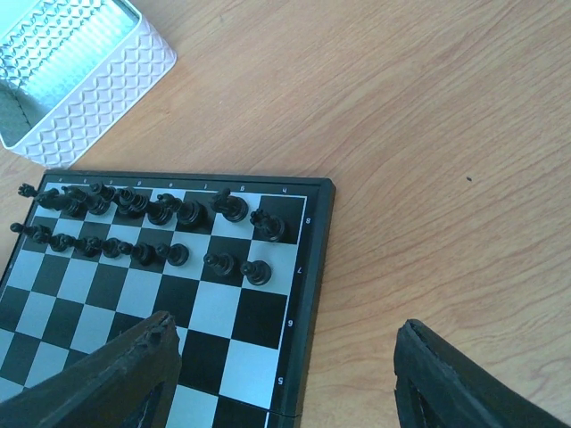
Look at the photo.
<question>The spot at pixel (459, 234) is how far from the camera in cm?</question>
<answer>20.4 cm</answer>
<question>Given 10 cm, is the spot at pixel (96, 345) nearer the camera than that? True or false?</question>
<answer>false</answer>
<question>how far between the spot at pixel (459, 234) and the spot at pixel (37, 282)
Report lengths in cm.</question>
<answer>31.9 cm</answer>
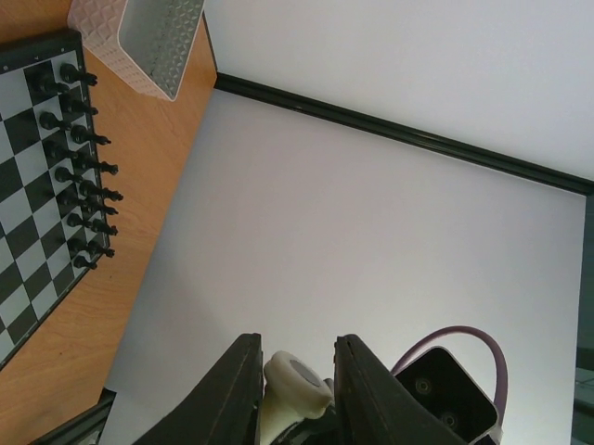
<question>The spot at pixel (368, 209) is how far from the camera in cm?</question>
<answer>84.7 cm</answer>
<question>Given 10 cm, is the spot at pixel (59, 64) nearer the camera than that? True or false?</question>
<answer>false</answer>
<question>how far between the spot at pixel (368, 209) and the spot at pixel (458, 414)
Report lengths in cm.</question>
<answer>69.2 cm</answer>
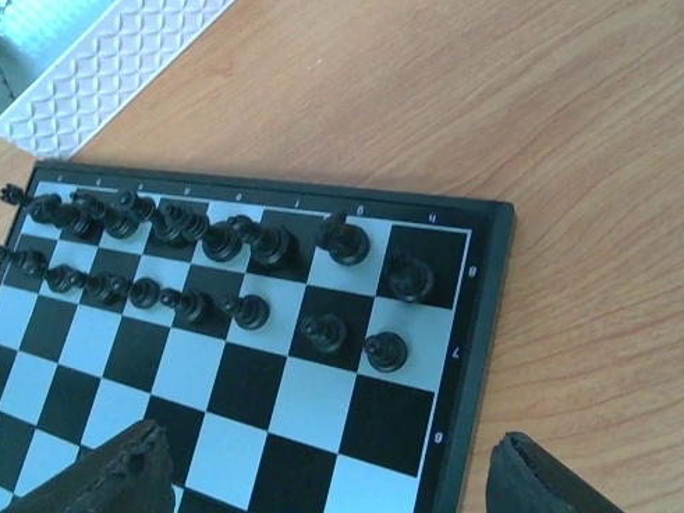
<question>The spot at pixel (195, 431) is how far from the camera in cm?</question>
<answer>23.2 cm</answer>
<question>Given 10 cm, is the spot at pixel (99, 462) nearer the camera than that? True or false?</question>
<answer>true</answer>
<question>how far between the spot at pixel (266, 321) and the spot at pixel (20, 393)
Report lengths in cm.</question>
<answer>14.6 cm</answer>
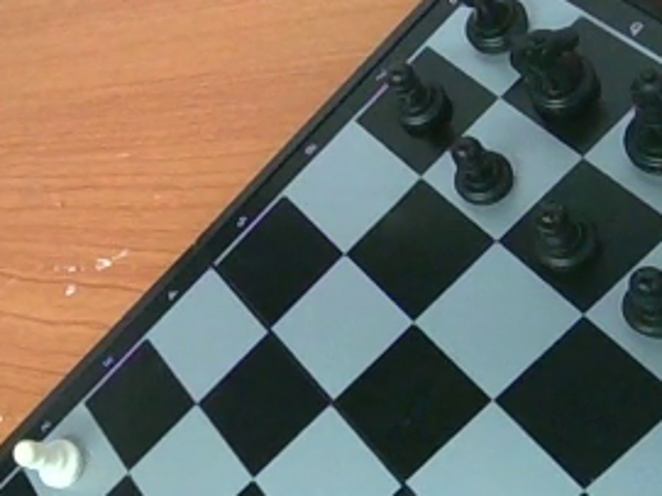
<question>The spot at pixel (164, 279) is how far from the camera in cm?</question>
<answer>31.7 cm</answer>
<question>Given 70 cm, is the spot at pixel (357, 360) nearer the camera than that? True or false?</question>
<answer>true</answer>
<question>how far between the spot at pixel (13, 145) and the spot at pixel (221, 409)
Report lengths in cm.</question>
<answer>17.0 cm</answer>
